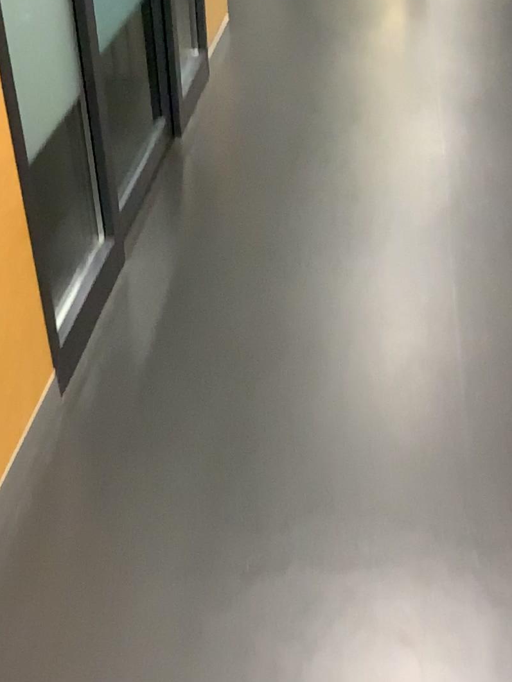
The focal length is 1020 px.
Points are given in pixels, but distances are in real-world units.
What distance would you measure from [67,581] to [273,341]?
0.84 metres

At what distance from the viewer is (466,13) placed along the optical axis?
177 inches

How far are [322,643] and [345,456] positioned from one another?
469 millimetres

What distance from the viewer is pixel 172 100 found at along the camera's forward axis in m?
3.78

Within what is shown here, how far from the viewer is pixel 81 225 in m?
2.43

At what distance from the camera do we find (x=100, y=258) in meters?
2.71

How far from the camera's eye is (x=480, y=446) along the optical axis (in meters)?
2.07

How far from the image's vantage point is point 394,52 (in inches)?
163

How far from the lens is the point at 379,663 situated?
5.38ft

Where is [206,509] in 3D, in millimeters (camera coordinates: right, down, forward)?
(-94, 321, 1949)

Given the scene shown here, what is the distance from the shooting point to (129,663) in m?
1.66

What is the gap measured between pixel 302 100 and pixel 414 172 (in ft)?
2.39

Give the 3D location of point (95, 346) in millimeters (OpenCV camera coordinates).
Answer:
(-390, 12, 2486)

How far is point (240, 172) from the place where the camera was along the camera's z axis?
3298 mm

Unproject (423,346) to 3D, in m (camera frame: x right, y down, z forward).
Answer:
(0.39, 0.01, 2.38)
